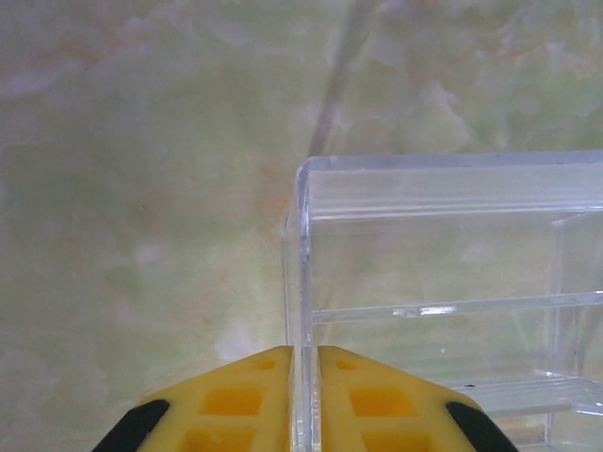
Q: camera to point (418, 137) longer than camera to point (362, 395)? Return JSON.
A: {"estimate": true}
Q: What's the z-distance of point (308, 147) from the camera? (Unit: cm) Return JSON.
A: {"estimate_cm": 13.3}
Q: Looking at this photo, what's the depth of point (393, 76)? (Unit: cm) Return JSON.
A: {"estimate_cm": 13.2}
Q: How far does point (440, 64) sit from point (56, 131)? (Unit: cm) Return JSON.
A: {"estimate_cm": 13.7}
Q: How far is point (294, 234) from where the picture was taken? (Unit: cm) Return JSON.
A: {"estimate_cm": 13.6}
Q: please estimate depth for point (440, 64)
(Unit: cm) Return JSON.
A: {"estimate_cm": 13.3}
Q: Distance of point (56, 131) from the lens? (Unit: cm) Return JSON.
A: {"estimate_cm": 12.5}
